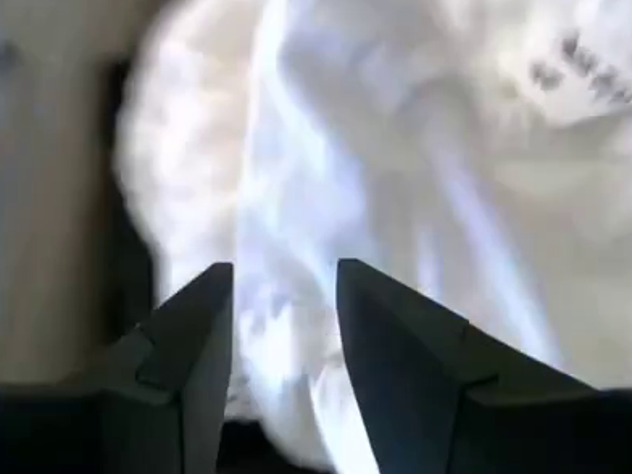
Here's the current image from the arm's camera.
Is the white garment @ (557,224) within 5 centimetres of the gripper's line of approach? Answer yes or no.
no

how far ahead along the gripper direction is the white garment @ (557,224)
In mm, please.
about 63 millimetres

